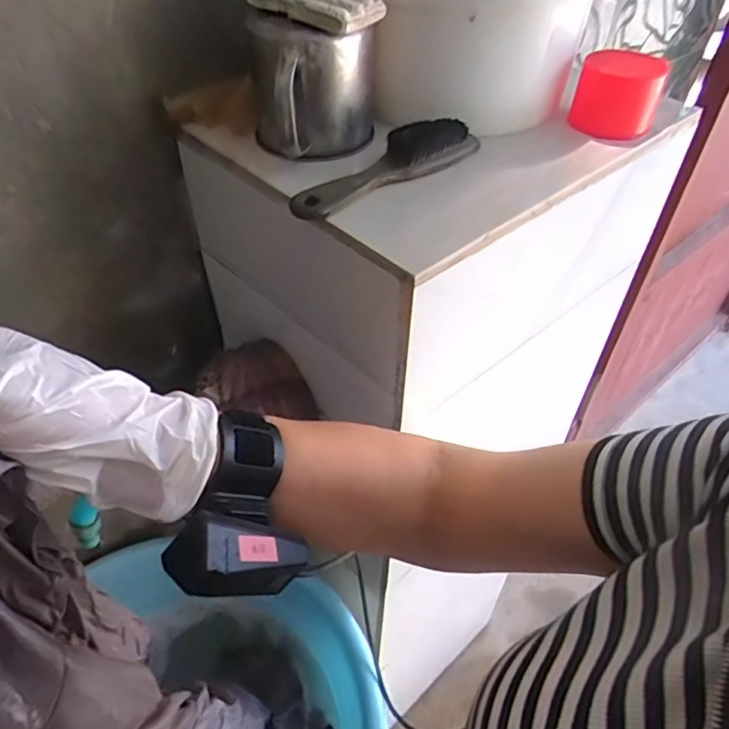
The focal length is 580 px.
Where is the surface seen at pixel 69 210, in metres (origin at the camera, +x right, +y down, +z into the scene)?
(-0.235, -0.123, 0.461)

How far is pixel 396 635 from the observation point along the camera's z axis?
1.22 meters

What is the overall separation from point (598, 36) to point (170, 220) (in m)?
0.49

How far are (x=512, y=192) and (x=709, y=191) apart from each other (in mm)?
1015

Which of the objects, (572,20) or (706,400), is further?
(706,400)

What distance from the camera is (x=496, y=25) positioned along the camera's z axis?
1.347 ft

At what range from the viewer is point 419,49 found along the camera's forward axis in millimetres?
430

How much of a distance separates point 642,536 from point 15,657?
304 mm

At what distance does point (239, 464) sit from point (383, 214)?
0.20 m

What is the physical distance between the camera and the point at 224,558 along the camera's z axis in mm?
260

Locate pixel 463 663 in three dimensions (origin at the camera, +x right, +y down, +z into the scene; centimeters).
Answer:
(21.1, 63.9, 123.7)

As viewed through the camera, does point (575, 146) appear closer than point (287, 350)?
Yes

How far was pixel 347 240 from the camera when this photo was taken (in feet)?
1.20

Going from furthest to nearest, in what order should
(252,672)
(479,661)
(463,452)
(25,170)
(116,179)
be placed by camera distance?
(479,661) → (252,672) → (116,179) → (25,170) → (463,452)

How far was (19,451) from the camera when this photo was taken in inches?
9.13

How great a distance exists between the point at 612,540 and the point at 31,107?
0.46m

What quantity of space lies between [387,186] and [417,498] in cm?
20.8

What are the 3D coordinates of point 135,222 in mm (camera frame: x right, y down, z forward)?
(-198, -122, 499)

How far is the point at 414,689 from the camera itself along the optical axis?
1.20 m

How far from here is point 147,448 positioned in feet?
0.84

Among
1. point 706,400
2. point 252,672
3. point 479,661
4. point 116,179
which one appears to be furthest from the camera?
point 706,400

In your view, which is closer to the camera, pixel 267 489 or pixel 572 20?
pixel 267 489

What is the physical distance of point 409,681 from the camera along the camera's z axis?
120.7 cm
